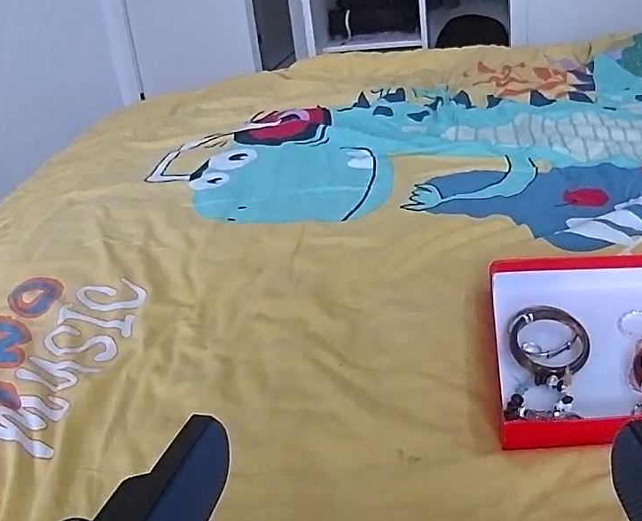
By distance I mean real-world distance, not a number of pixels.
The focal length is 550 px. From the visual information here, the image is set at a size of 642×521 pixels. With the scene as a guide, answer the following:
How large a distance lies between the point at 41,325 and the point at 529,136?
0.785 meters

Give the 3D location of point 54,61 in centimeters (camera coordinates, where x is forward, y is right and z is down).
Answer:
(210.2, -120.8, -86.2)

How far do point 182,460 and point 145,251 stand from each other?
0.678 m

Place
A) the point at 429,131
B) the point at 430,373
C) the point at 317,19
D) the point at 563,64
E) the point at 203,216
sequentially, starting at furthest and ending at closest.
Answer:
1. the point at 317,19
2. the point at 563,64
3. the point at 429,131
4. the point at 203,216
5. the point at 430,373

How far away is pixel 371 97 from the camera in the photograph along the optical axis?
1.096m

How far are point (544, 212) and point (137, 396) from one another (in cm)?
52.0

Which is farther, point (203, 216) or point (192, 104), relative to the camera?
point (192, 104)

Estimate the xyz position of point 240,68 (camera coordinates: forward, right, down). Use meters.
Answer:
(2.121, -0.345, -0.773)

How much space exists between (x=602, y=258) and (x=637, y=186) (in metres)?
0.231

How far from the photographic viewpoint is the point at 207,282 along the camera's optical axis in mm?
659

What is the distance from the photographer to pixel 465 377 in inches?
18.07

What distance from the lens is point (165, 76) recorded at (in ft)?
7.908

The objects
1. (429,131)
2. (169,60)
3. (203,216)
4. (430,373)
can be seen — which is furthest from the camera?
(169,60)

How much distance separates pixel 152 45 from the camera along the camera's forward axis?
7.691 feet

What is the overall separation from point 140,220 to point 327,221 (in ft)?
1.007

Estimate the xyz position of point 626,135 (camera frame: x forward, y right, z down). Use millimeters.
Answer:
(798, 504, -217)

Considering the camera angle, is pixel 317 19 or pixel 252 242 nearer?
pixel 252 242

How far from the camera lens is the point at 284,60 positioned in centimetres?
220.9

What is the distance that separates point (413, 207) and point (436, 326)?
232mm

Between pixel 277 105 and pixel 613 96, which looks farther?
pixel 277 105

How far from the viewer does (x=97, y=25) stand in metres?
2.336

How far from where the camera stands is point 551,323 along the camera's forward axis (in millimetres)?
488

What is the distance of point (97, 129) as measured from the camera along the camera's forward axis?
1379 mm
